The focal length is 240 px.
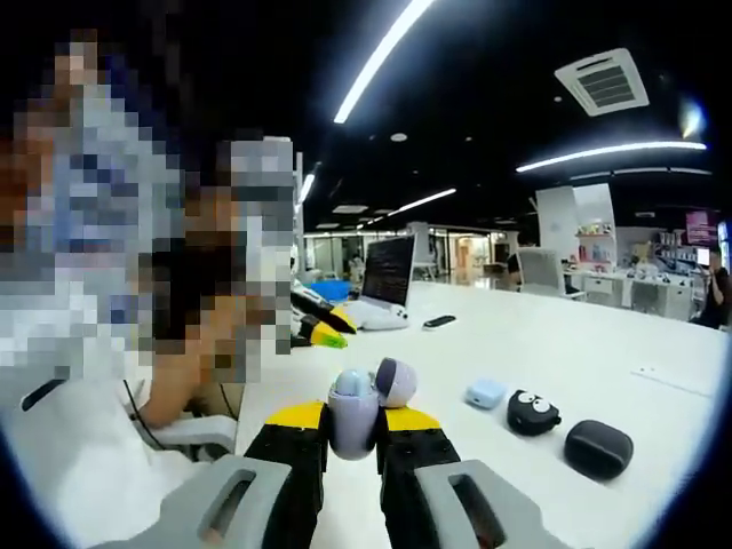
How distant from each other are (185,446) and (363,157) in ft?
12.755

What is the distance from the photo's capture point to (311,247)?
5.413 metres

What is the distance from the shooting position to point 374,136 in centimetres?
278.5

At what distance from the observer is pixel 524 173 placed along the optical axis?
321.7 cm

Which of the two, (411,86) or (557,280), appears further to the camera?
(411,86)

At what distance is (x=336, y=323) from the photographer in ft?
1.145

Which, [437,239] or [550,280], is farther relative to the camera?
[437,239]

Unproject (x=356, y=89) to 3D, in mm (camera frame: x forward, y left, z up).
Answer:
(1679, 3, 1864)

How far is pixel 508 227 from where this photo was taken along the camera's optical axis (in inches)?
188.35

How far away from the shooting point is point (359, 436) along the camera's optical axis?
9.2 centimetres

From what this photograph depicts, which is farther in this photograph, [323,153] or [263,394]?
[323,153]

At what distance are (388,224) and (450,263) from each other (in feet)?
5.437

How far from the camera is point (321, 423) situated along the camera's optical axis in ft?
0.290

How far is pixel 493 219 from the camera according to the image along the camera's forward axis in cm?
492.6

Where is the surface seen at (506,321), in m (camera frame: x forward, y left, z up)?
(0.599, -0.432, -0.093)

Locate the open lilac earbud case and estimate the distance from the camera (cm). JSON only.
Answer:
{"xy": [357, 412], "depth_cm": 9.2}

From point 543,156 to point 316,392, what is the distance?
430.9cm

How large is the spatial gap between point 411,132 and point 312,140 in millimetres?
1330
